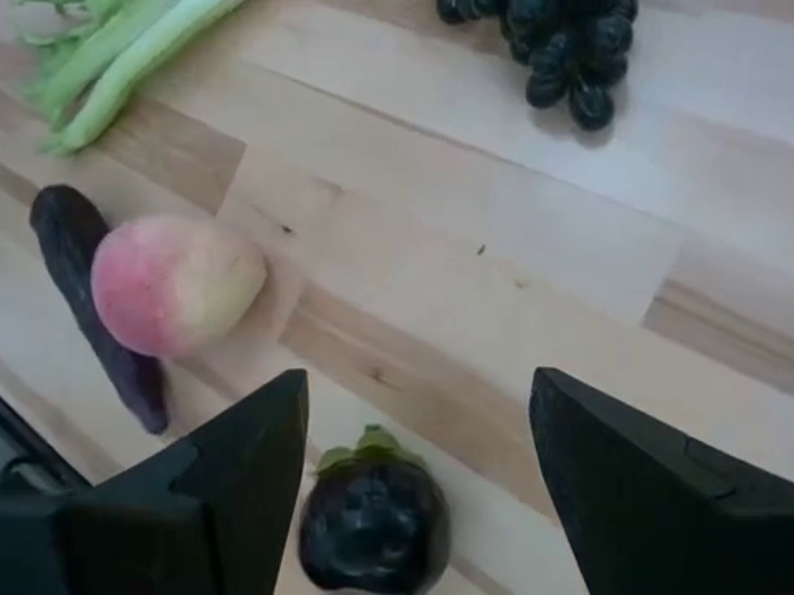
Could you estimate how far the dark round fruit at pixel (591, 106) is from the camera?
22.2 cm

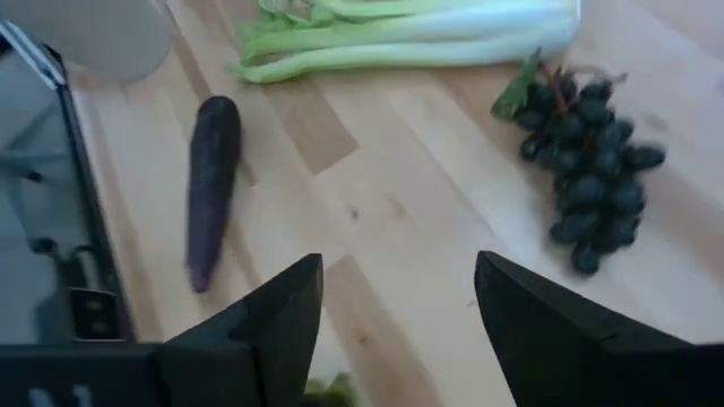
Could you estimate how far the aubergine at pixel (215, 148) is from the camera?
30.2 cm

